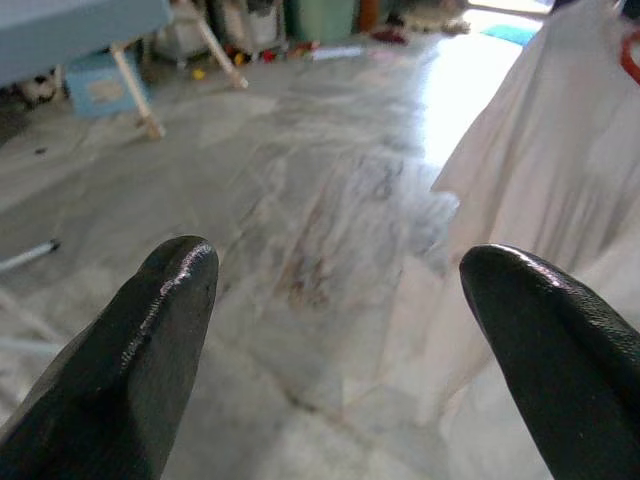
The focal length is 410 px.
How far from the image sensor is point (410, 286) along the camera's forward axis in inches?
40.59

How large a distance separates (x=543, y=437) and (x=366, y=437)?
0.81 metres

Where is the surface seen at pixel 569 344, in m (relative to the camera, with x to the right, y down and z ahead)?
(0.042, 0.018, 0.068)

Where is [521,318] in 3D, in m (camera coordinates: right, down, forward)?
(0.040, 0.016, 0.080)

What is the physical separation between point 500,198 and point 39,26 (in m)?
0.50

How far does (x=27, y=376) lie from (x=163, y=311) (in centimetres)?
101.9

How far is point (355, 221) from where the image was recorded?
1.19 meters

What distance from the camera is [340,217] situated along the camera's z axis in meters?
1.20

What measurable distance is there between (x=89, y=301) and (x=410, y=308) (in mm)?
788

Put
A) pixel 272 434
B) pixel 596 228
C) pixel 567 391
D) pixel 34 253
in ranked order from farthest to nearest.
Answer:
1. pixel 34 253
2. pixel 272 434
3. pixel 596 228
4. pixel 567 391

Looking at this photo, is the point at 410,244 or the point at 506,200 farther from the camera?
the point at 410,244

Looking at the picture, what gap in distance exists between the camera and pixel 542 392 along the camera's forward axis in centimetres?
7.4

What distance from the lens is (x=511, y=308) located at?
0.276 feet

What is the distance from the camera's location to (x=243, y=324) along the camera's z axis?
948mm

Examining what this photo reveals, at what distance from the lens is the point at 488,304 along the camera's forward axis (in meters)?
0.09

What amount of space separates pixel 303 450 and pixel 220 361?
0.26 meters

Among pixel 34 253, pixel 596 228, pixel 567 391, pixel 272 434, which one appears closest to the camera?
pixel 567 391

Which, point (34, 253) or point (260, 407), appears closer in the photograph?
point (260, 407)

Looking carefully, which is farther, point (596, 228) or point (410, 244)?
point (410, 244)

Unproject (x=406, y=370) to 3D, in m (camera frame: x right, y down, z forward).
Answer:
(0.183, 0.292, 0.884)

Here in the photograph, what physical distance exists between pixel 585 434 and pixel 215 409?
871 millimetres

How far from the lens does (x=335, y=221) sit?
118.7 centimetres

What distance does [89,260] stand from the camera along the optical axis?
3.503 ft
